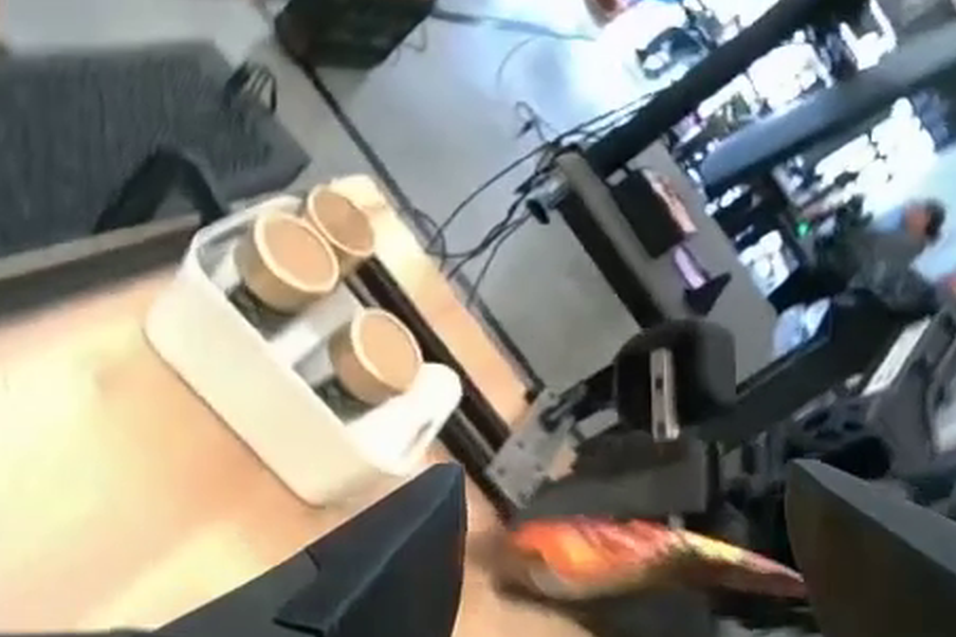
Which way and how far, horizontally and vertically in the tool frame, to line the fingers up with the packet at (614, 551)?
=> right by 0.7 cm, down by 6.1 cm
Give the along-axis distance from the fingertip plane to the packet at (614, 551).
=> about 7.4 cm
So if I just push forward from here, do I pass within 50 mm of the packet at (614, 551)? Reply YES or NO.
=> NO
